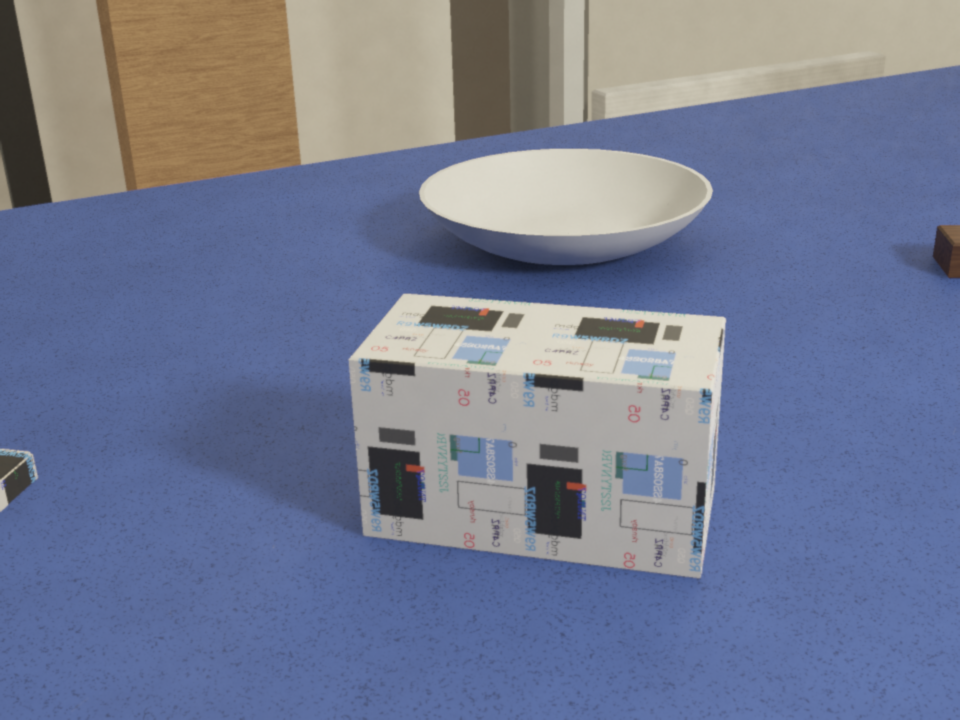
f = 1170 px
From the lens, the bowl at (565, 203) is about 80 cm away.
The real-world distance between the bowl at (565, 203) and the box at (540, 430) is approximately 41 cm.
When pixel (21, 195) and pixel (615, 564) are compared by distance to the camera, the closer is pixel (615, 564).
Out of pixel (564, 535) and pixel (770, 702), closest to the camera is pixel (770, 702).
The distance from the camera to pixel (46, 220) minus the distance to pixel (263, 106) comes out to -175 cm.
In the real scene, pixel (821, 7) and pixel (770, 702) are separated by 380 cm, point to point.
